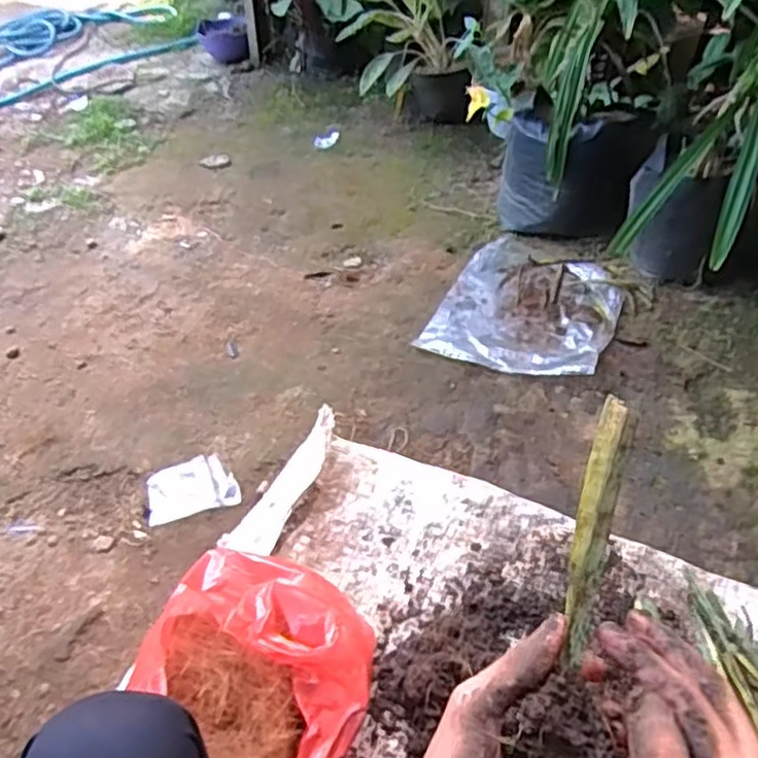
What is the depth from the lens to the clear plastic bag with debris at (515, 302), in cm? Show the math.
Edge pixels: (449, 288), (611, 341)
Actual size across the view ≈ 33.7 cm
Size in pixels = √((611 − 449)² + (341 − 288)²) = 170 px
Focal length ≈ 710 px
Distance from the camera = focal length × actual size ÷ size in pixels = 710 × 33.7 ÷ 170 = 140.7 cm
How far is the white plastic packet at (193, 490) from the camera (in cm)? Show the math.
Edge pixels: (147, 507), (238, 482)
Actual size across the view ≈ 15.0 cm
Size in pixels = √((238 − 147)² + (507 − 482)²) = 94 px
Distance from the camera = focal length × actual size ÷ size in pixels = 710 × 15.0 ÷ 94 = 113.3 cm
